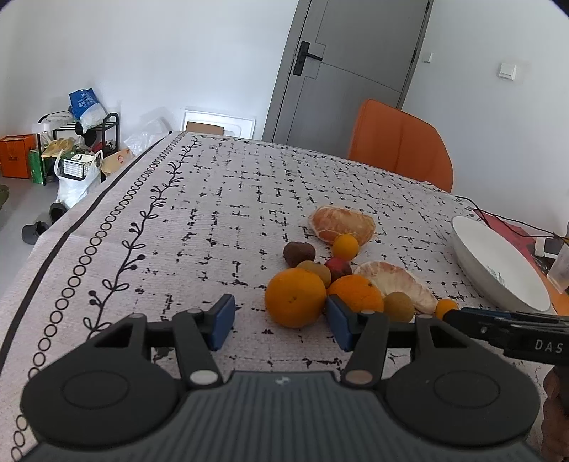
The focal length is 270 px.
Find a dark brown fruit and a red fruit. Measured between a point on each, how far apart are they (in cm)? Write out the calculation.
Dark brown fruit: at (295, 252), depth ~ 21.0 cm
Red fruit: at (338, 267), depth ~ 20.2 cm
Offset in the image plane ~ 3.5 cm
Depth offset = 21.0 - 20.2 = 0.8 cm
Total distance = sqrt(offset in the image plane**2 + depth offset**2) = sqrt(3.5**2 + 0.8**2) = 3.6 cm
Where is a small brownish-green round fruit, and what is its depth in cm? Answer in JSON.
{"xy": [398, 305], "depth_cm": 18.3}
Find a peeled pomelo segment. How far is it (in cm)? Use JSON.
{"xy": [390, 278], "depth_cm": 21.3}
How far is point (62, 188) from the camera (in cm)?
115.0
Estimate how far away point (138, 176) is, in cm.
27.5
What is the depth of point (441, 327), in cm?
8.1
